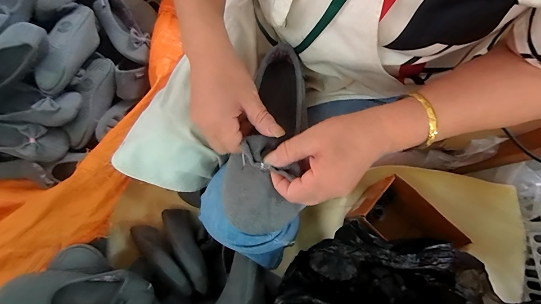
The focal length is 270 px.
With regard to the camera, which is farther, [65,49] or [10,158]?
[10,158]

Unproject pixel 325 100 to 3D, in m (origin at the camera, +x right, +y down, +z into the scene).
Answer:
(0.078, -0.073, 0.389)

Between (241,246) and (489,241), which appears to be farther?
(489,241)

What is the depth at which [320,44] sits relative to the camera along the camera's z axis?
0.286 meters

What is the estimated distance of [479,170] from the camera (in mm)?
689

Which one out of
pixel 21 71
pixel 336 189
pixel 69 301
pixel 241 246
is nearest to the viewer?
pixel 336 189

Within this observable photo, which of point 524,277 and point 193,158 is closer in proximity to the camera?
point 193,158

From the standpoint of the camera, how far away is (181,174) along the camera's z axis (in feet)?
1.236

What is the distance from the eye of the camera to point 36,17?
2.064 feet

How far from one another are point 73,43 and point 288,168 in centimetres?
65.3

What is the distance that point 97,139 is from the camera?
71.0 centimetres

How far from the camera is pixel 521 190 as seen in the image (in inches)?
24.09

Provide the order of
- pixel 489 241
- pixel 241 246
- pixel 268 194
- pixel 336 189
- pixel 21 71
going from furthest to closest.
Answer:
pixel 489 241, pixel 21 71, pixel 241 246, pixel 268 194, pixel 336 189

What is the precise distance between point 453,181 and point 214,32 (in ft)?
2.651

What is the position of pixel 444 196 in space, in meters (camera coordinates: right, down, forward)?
(0.506, 0.130, 0.795)

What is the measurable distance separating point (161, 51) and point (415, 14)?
0.631m

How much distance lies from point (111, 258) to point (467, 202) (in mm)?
979

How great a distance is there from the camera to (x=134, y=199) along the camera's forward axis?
73.0cm

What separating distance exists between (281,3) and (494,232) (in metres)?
0.782

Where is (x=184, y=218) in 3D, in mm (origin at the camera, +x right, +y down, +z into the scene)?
(-228, 177, 724)

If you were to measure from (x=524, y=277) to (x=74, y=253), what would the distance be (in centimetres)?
98.0

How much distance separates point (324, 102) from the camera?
1.278ft

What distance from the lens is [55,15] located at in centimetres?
65.2
